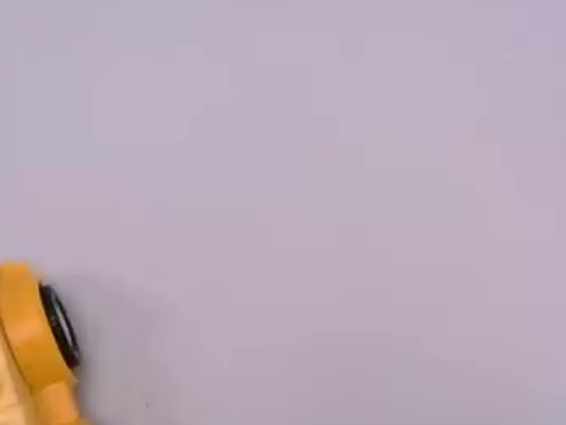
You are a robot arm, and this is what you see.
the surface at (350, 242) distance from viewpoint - 237 millimeters
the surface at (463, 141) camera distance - 260 millimeters
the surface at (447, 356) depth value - 223 millimeters
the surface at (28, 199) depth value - 232 millimeters
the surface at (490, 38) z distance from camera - 283 millimeters
